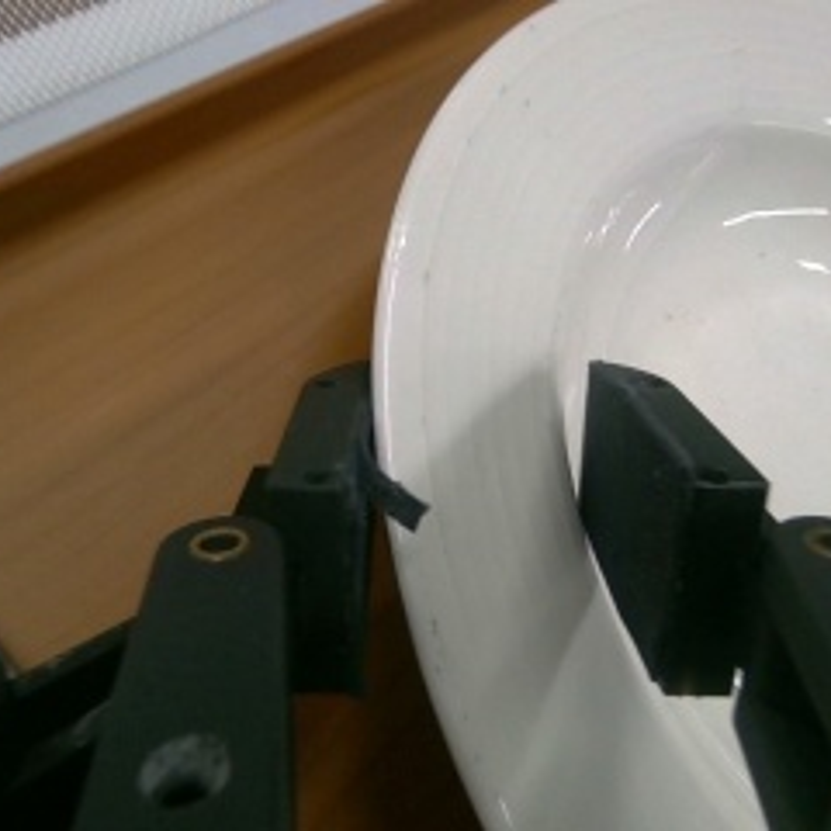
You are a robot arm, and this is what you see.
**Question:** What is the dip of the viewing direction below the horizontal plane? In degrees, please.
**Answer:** 60

